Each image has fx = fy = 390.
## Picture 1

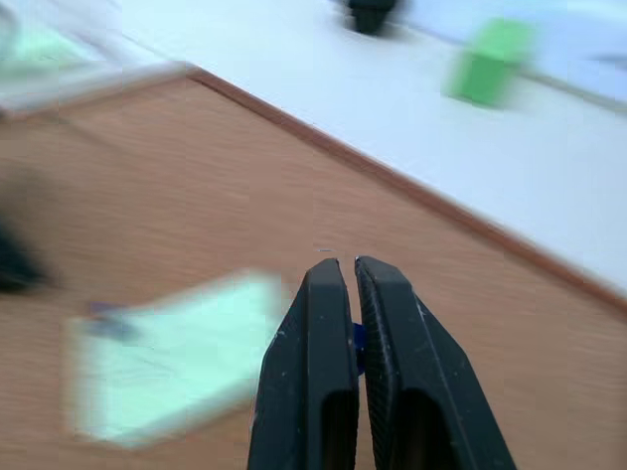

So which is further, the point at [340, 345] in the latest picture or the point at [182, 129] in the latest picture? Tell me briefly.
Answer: My answer is the point at [182, 129] in the latest picture.
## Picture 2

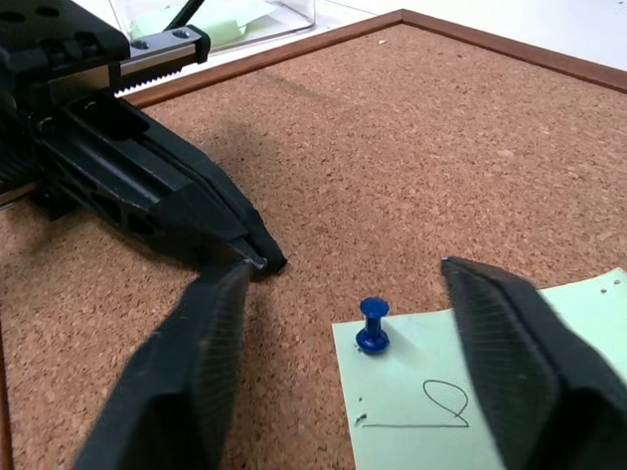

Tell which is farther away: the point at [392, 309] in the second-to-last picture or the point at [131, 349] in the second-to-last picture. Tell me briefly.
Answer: The point at [131, 349] in the second-to-last picture is the farther one.
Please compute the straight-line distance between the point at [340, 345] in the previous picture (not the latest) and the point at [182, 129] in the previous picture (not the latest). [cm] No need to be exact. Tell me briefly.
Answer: Best guess: 25 cm.
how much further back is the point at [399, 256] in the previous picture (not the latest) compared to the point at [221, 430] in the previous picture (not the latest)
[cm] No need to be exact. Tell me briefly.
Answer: Roughly 8 cm farther from the camera.
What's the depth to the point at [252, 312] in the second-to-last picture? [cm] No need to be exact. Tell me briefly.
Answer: Depth: 17 cm.
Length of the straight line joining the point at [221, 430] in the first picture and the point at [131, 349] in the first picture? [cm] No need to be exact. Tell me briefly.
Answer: ~5 cm
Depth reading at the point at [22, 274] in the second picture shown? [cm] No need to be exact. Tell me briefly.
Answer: Roughly 12 cm from the viewpoint.
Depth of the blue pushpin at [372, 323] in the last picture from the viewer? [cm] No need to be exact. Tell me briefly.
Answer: 9 cm or so.
